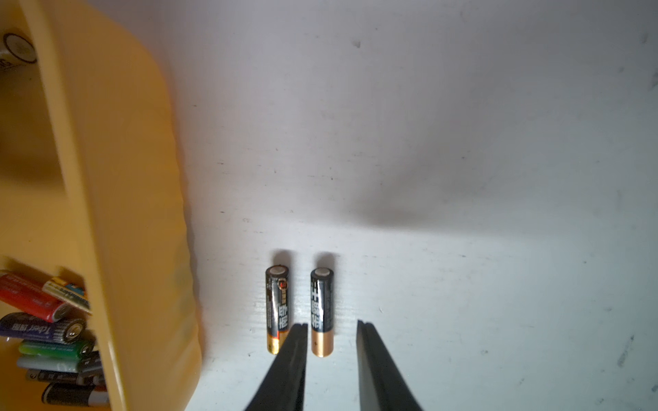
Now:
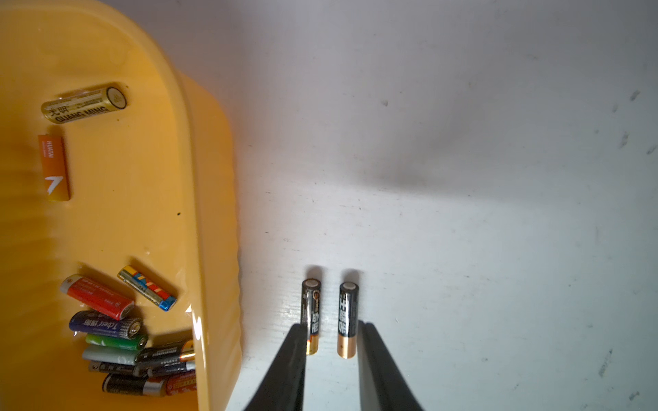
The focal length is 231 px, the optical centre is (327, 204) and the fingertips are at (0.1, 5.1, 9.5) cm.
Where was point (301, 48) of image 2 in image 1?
out of view
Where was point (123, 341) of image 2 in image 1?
[59, 346]
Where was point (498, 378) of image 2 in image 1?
[501, 372]
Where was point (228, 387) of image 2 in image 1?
[181, 393]
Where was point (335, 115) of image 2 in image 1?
[296, 62]
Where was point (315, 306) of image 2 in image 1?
[282, 297]
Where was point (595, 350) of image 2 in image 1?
[612, 338]
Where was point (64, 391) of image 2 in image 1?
out of view
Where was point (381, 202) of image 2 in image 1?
[357, 170]
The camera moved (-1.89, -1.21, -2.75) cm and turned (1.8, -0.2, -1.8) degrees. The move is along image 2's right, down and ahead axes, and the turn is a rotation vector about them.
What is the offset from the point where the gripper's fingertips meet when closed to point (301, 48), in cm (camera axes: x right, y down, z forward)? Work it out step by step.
In image 1: out of view, so can't triangulate
Estimated depth ≈ 14.6 cm
Right of the camera ≈ -1.7 cm
Down from the camera ≈ -9.2 cm
Offset = (right, down, depth) - fingertips = (-1.7, -9.2, 14.6) - (0.1, 5.1, 9.5) = (-1.8, -14.3, 5.1) cm
Would the fingertips close on that exact spot? no
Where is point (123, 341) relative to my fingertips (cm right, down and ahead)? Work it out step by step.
In image 1: (59, 346)
Lens distortion: small
Corrected for the turn = (59, 346) rotated by (-1.8, 0.2, 1.8) degrees = (51, 347)
Disparity in x = 51 - 123 = -72 px
Pixels from centre = 51 - 327 = -276 px
Depth = (focal length * move right - pixels from centre * move ahead) / disparity = (231 * (-1.89) - (-276) * (-2.75)) / (-72) = (-436.59 - 759) / (-72) = -1195.59 / (-72) = 16.6 cm
Right of the camera ≈ -14.7 cm
Down from the camera ≈ 9.2 cm
Offset = (right, down, depth) - fingertips = (-14.7, 9.2, 16.6) - (0.1, 5.1, 9.5) = (-14.8, 4.1, 7.1) cm
Would the fingertips close on that exact spot? no
